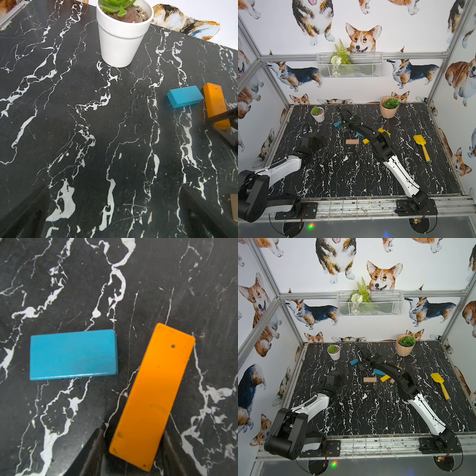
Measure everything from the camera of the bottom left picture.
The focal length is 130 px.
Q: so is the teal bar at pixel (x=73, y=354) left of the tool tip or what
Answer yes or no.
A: yes
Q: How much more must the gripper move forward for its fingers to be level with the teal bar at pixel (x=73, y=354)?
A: about 18 millimeters
